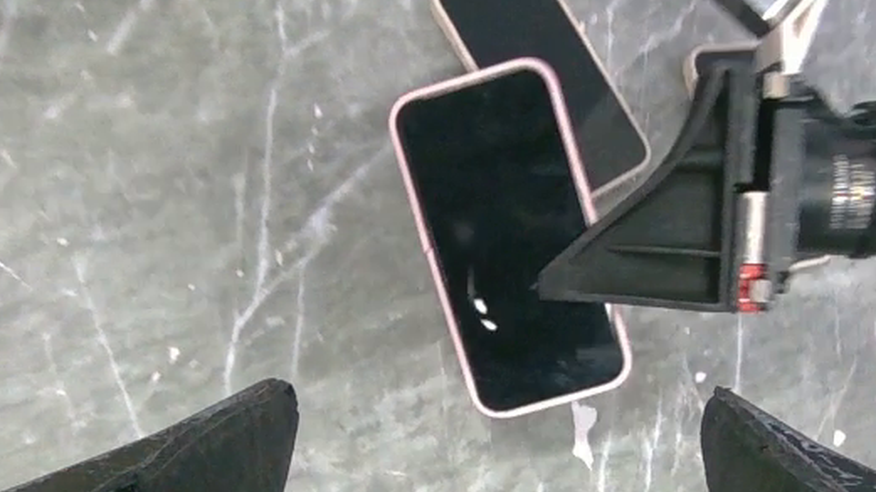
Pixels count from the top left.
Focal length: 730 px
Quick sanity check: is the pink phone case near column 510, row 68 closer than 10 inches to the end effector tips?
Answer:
yes
